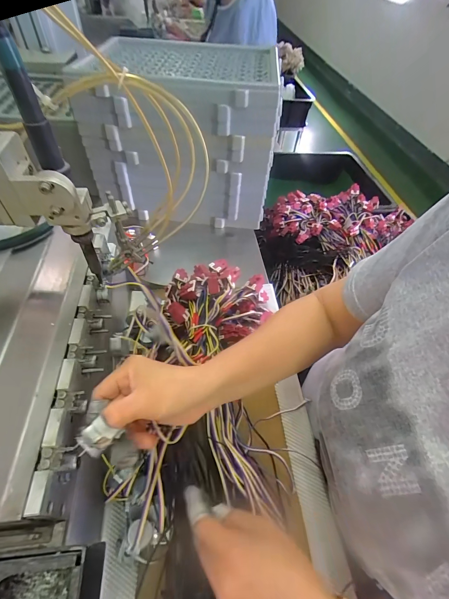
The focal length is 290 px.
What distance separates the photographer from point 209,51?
2.163 feet

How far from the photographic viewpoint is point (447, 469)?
7.18 inches

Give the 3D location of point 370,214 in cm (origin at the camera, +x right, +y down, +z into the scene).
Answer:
(42.0, -24.6, 85.1)

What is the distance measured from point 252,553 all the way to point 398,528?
119 millimetres

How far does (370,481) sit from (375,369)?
0.080m

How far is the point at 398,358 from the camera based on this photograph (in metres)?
0.214

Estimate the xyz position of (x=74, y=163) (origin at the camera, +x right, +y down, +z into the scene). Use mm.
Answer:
(-390, -352, 765)

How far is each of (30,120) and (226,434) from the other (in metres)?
0.365

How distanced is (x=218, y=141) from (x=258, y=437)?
54.5 centimetres

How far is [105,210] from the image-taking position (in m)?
0.278

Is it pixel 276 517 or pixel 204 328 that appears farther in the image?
pixel 204 328

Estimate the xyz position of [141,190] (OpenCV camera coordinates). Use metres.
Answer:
(-0.198, -0.260, 0.702)

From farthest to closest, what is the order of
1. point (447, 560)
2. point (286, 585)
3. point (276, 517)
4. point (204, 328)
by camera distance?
point (204, 328) > point (276, 517) > point (286, 585) > point (447, 560)

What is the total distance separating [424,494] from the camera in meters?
0.186

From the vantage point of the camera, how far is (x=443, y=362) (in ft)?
0.634

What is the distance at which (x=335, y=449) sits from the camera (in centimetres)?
24.8

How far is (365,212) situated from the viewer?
849 millimetres

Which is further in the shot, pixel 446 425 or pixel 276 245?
pixel 276 245

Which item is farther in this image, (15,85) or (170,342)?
(170,342)

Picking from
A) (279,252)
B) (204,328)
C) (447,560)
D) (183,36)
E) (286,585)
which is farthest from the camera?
(183,36)

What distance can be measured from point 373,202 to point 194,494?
0.868 meters

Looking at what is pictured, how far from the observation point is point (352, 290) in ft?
1.023

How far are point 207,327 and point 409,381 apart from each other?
0.852 ft
